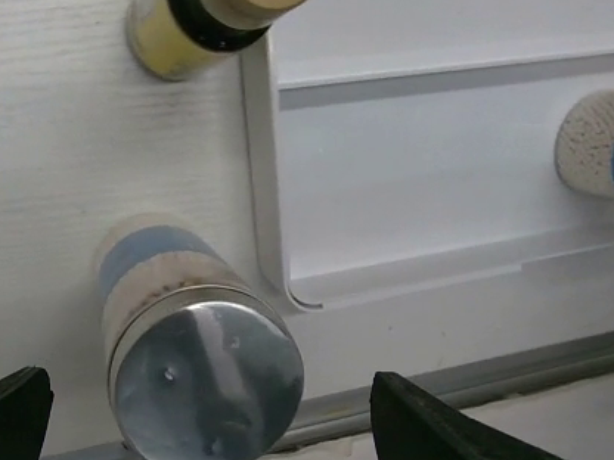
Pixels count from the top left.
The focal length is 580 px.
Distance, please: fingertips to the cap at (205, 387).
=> approx. 0.7 inches
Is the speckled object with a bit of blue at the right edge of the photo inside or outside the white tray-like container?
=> Inside
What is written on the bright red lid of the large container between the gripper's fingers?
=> The lid isn't red; it is a shiny silver-grey with no visible writing.
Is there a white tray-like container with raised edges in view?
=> Yes, there is.
